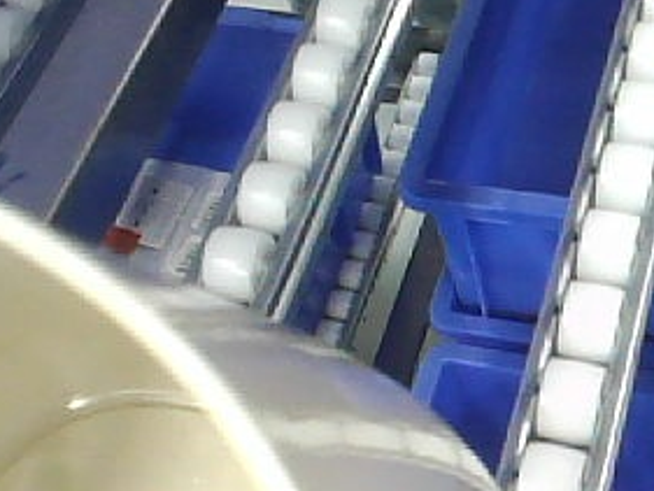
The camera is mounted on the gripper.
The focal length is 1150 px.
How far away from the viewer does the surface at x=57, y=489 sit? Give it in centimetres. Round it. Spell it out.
eighteen centimetres

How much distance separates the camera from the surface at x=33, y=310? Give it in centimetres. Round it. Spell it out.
fifteen centimetres

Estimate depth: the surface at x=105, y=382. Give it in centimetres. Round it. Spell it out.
seventeen centimetres

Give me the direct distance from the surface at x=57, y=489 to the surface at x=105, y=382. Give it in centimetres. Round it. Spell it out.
two centimetres

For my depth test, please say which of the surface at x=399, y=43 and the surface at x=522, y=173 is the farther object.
the surface at x=522, y=173

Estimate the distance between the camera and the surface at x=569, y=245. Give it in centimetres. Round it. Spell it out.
forty-five centimetres

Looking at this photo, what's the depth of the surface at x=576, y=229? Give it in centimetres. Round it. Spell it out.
forty-six centimetres

